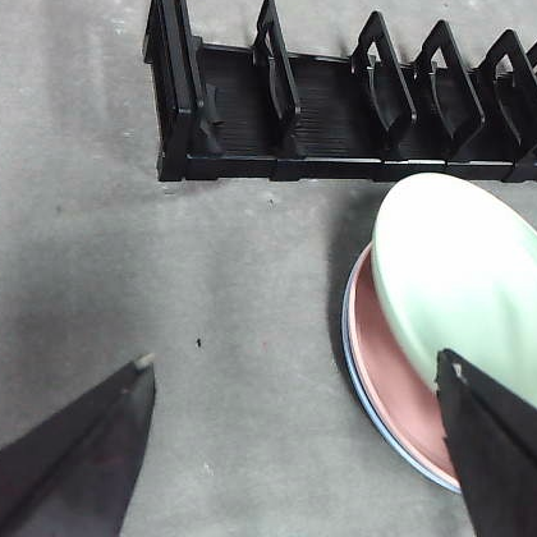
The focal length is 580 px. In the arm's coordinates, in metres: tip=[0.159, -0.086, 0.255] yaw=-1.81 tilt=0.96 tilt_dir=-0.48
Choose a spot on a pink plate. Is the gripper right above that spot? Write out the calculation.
Pink plate: at (384, 365)
Going straight down, the gripper lands at: (153, 510)
Offset right in the image ≈ 0.139 m
Offset up in the image ≈ 0.092 m
Image right, in the arm's axes = (cos(yaw), sin(yaw)) = (cos(-1.81), sin(-1.81)) = (-0.237, -0.972)
Image up, in the arm's axes = (-sin(yaw), cos(yaw)) = (0.972, -0.237)
Move = offset right × image right + offset up × image up = 0.139 × (-0.237, -0.972) + 0.092 × (0.972, -0.237) = (0.056, -0.157) m
Goal = tip + move = (0.159, -0.086) + (0.056, -0.157) = (0.215, -0.243) m
Distance to move = √(0.056² + (-0.157)²) = 0.167 m
Lined up (within 0.02 m)? 0.167 ≥ 0.02, so no
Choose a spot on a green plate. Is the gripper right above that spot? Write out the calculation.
Green plate: at (473, 283)
Going straight down, the gripper lands at: (153, 510)
Offset right in the image ≈ 0.197 m
Offset up in the image ≈ 0.147 m
Image right, in the arm's axes = (cos(yaw), sin(yaw)) = (cos(-1.81), sin(-1.81)) = (-0.237, -0.972)
Image up, in the arm's axes = (-sin(yaw), cos(yaw)) = (0.972, -0.237)
Move = offset right × image right + offset up × image up = 0.197 × (-0.237, -0.972) + 0.147 × (0.972, -0.237) = (0.096, -0.226) m
Goal = tip + move = (0.159, -0.086) + (0.096, -0.226) = (0.255, -0.312) m
Distance to move = √(0.096² + (-0.226)²) = 0.246 m
Lined up (within 0.02 m)? 0.246 ≥ 0.02, so no
